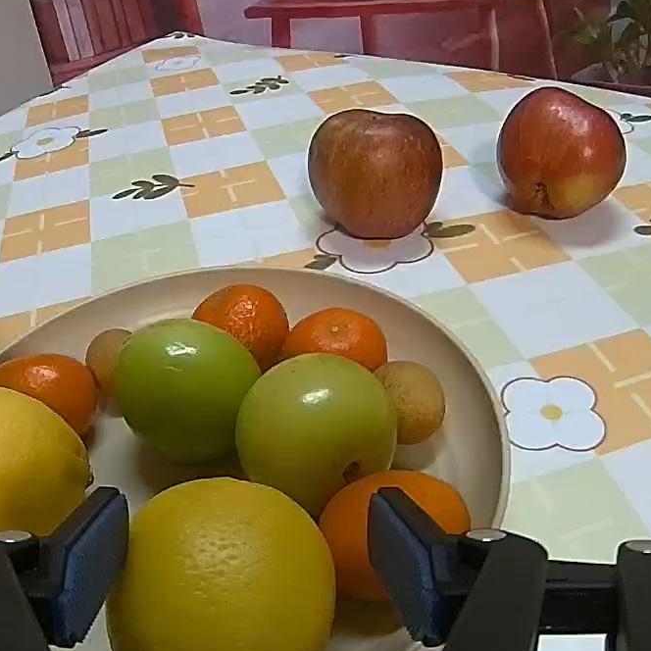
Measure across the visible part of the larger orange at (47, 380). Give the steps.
Actual span ≈ 3.6 cm
Opposite edges: (9, 360), (96, 406)
Span in the image = √((96 − 9)² + (406 − 360)²) = 98 px
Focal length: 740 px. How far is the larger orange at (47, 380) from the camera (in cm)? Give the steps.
Depth = focal length × actual span ÷ span in the image = 740 × 3.6 ÷ 98 = 27.2 cm
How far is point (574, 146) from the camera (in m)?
0.307
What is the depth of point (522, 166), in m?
0.327
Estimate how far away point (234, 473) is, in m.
0.241
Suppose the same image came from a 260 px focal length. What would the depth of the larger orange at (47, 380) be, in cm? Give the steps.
Depth = focal length × actual span ÷ span in the image = 260 × 3.6 ÷ 98 = 9.6 cm
